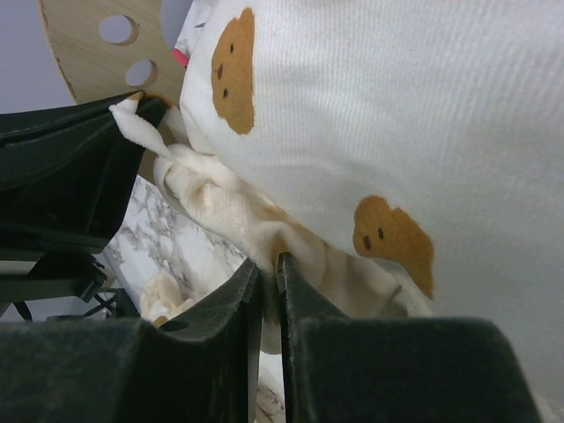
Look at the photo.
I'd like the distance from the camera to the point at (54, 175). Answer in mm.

146

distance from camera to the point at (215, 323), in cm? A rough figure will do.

7

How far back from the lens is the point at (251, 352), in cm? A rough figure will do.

10

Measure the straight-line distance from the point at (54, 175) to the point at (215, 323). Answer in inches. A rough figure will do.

5

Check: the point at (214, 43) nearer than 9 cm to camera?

no

